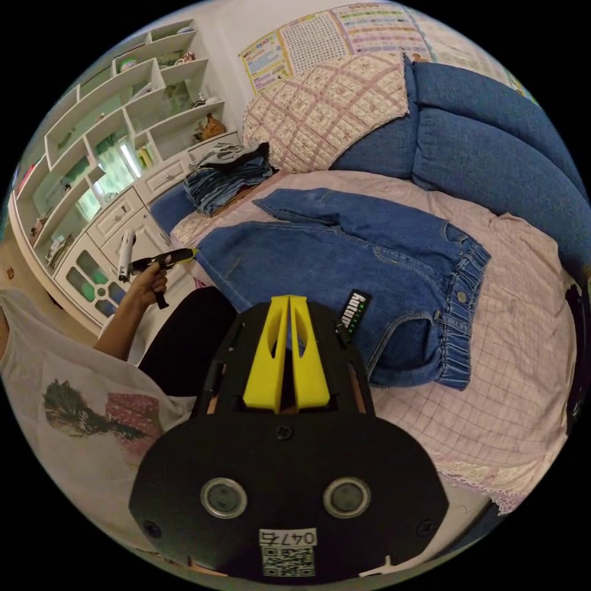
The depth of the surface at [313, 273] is 0.463 m.
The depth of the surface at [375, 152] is 0.717 m.
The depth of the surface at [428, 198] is 0.605 m.
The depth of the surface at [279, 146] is 1.052 m.
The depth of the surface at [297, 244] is 0.558 m.
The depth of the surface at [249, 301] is 0.464 m.
